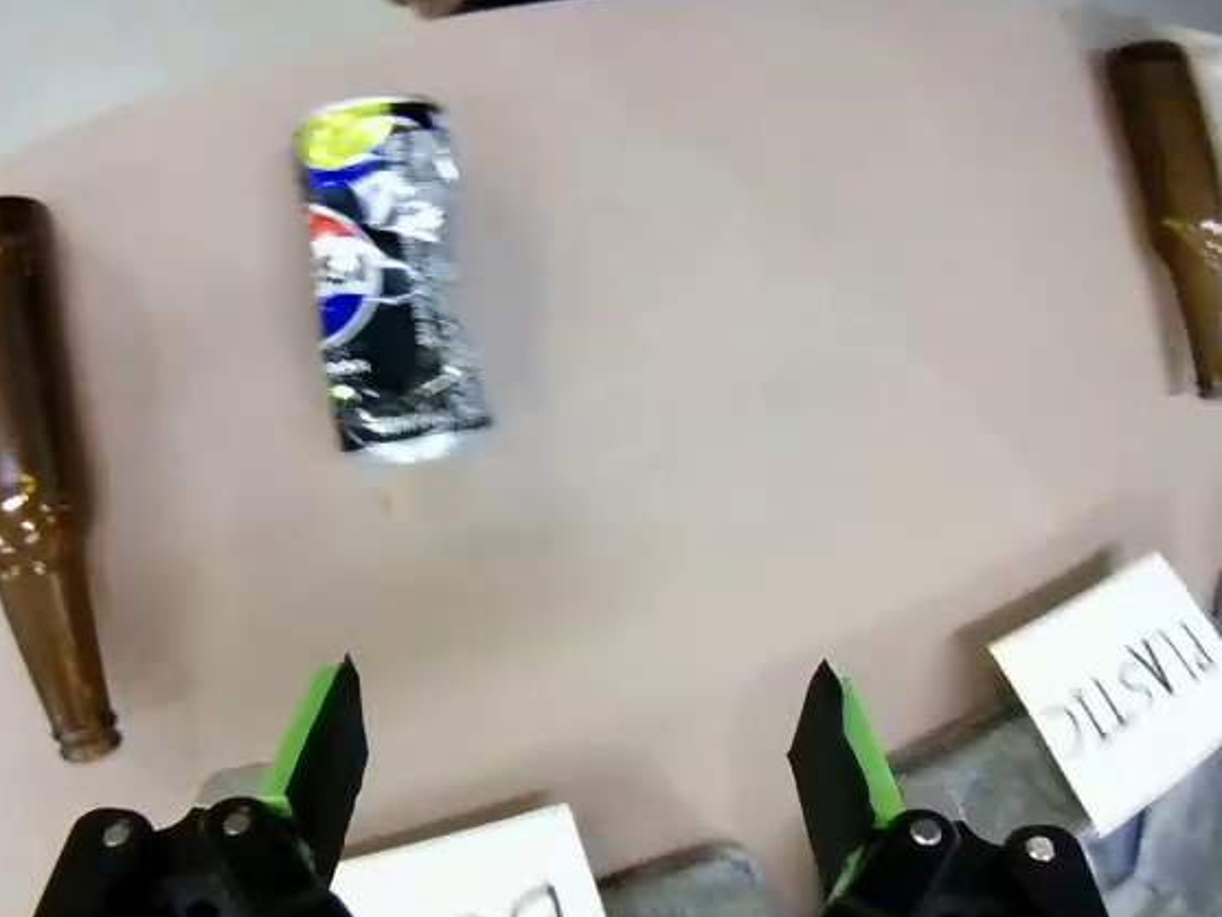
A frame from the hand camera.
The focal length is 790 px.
the dark can width (real): 4.7 cm.
spatial distance the dark can at x=387, y=281 to the brown bottle at x=9, y=453: 13.3 cm.
